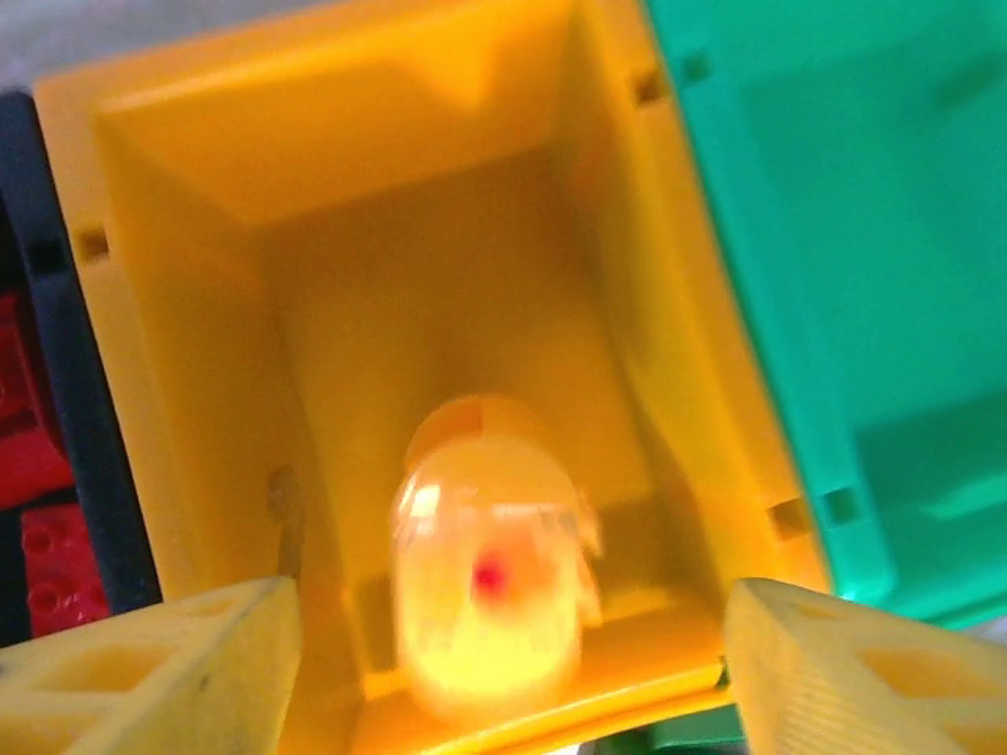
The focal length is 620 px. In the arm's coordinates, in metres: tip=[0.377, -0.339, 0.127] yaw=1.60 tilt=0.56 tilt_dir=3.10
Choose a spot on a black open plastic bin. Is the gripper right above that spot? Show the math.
Black open plastic bin: at (65, 362)
Spot straight below the gripper: (503, 521)
Error right in the picture ~ -0.085 m
Error up in the picture ~ 0.032 m
Picture right, in the arm's axes = (cos(yaw), sin(yaw)) = (cos(1.60), sin(1.60)) = (-0.029, 1.000)
Picture up, in the arm's axes = (-sin(yaw), cos(yaw)) = (-1.000, -0.029)
Move = error right * picture right + error up * picture up = -0.085 * (-0.029, 1.000) + 0.032 * (-1.000, -0.029) = (-0.030, -0.086) m
New position = tip + move = (0.377, -0.339) + (-0.030, -0.086) = (0.347, -0.425) m
Length of the move = sqrt((-0.030)**2 + (-0.086)**2) = 0.091 m
Lined up (within 0.02 m)? 0.091 >= 0.02, so no
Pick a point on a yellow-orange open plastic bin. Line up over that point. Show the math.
Yellow-orange open plastic bin: at (203, 316)
Spot straight below the gripper: (503, 521)
Error right in the picture ~ -0.069 m
Error up in the picture ~ 0.045 m
Picture right, in the arm's axes = (cos(yaw), sin(yaw)) = (cos(1.60), sin(1.60)) = (-0.029, 1.000)
Picture up, in the arm's axes = (-sin(yaw), cos(yaw)) = (-1.000, -0.029)
Move = error right * picture right + error up * picture up = -0.069 * (-0.029, 1.000) + 0.045 * (-1.000, -0.029) = (-0.043, -0.070) m
New position = tip + move = (0.377, -0.339) + (-0.043, -0.070) = (0.334, -0.409) m
Length of the move = sqrt((-0.043)**2 + (-0.070)**2) = 0.082 m
Lined up already (within 0.02 m)? 0.082 >= 0.02, so no
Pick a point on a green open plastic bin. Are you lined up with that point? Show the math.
Green open plastic bin: at (883, 236)
Spot straight below the gripper: (503, 521)
Error right in the picture ~ 0.123 m
Error up in the picture ~ 0.081 m
Picture right, in the arm's axes = (cos(yaw), sin(yaw)) = (cos(1.60), sin(1.60)) = (-0.029, 1.000)
Picture up, in the arm's axes = (-sin(yaw), cos(yaw)) = (-1.000, -0.029)
Move = error right * picture right + error up * picture up = 0.123 * (-0.029, 1.000) + 0.081 * (-1.000, -0.029) = (-0.085, 0.121) m
New position = tip + move = (0.377, -0.339) + (-0.085, 0.121) = (0.292, -0.218) m
Length of the move = sqrt((-0.085)**2 + 0.121**2) = 0.148 m
Lined up (within 0.02 m)? 0.148 >= 0.02, so no
